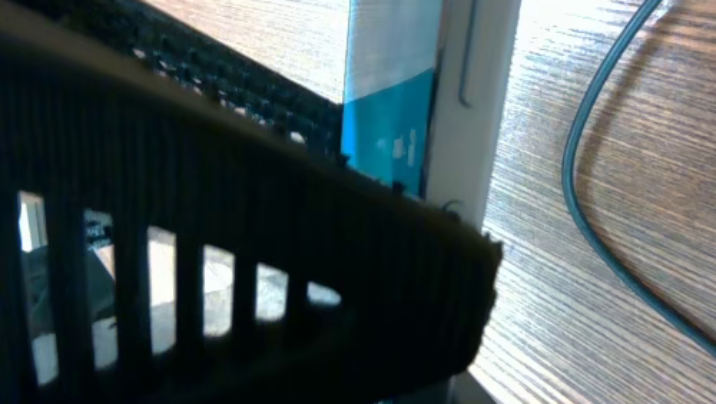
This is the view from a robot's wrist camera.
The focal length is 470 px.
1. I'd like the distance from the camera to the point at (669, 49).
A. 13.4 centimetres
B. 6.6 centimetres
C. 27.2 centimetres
A
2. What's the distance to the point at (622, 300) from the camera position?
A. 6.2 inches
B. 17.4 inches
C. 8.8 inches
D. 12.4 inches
A
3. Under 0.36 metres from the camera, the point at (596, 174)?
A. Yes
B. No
A
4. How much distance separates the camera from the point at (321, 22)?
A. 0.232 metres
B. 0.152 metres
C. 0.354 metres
A
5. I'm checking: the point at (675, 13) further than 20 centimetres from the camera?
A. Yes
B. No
B
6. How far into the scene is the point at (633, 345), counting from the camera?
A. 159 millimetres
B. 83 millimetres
A
